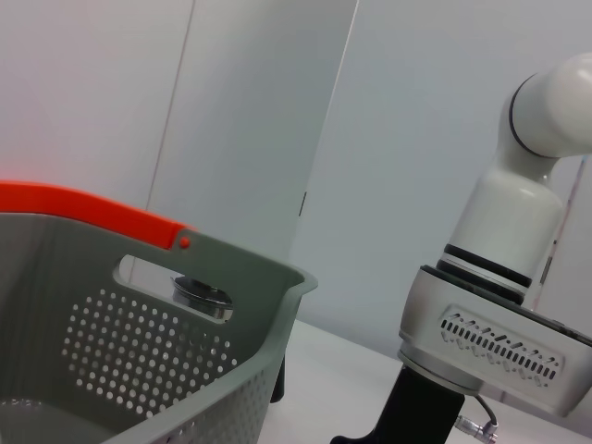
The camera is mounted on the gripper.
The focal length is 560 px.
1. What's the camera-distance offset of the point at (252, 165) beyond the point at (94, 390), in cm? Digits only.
28.6
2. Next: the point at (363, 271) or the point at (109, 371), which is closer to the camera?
point at (109, 371)
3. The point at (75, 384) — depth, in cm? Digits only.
47.3
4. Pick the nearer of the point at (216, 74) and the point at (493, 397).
point at (216, 74)
